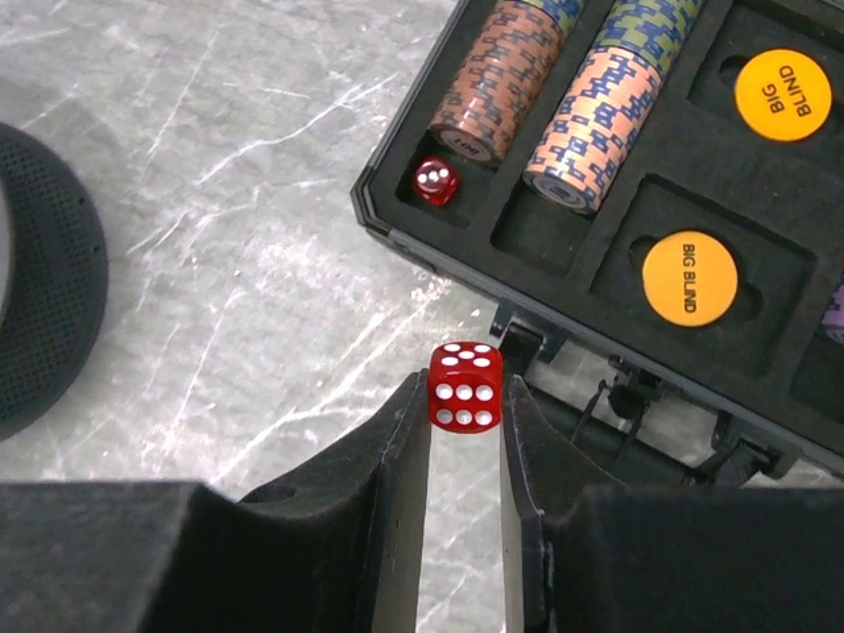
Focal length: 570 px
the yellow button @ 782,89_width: 5 centimeters
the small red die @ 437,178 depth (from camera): 28 centimeters
